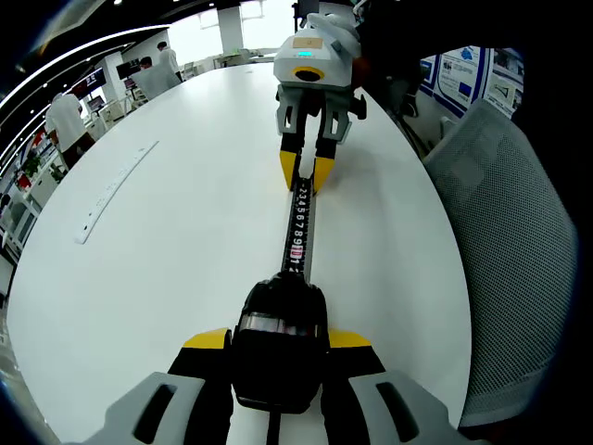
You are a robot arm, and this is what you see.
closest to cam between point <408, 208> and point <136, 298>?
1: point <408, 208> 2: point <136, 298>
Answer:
2
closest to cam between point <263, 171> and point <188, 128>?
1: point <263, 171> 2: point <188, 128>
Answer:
1
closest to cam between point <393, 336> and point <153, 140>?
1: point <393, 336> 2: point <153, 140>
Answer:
1
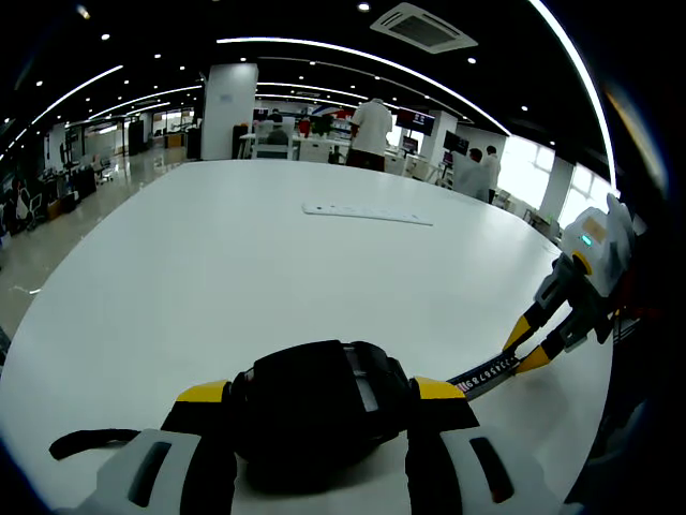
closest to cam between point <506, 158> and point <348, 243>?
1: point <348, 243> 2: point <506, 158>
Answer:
1
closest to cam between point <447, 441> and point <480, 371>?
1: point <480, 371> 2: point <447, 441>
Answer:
2
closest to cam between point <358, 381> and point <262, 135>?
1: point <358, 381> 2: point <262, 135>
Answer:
1
